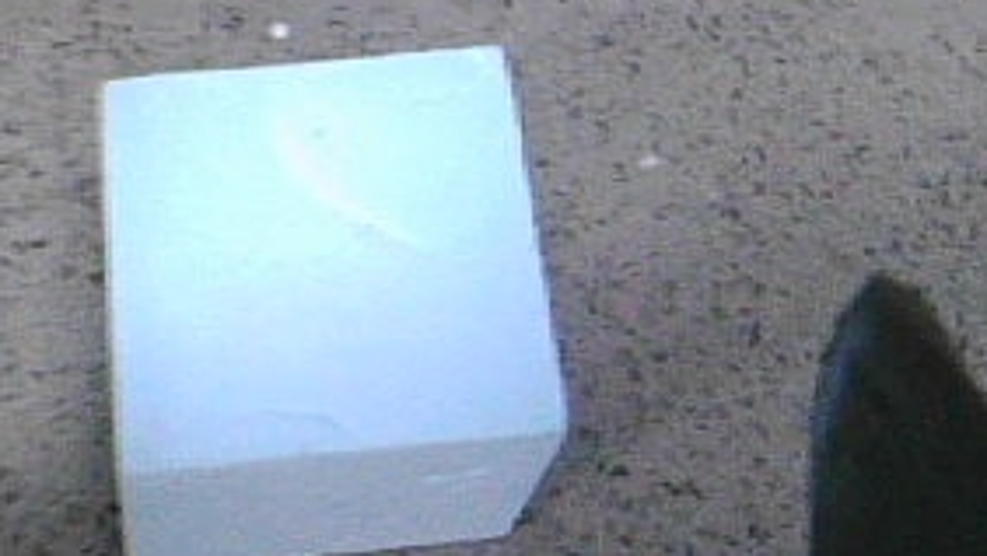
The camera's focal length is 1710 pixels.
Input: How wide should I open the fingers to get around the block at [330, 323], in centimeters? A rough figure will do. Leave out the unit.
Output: 6
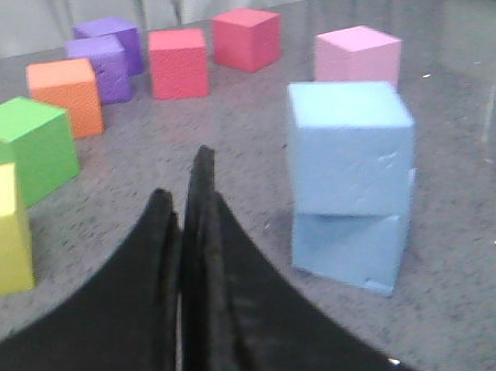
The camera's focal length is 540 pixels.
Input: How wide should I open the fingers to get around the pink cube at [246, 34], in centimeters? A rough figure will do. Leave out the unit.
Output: 8
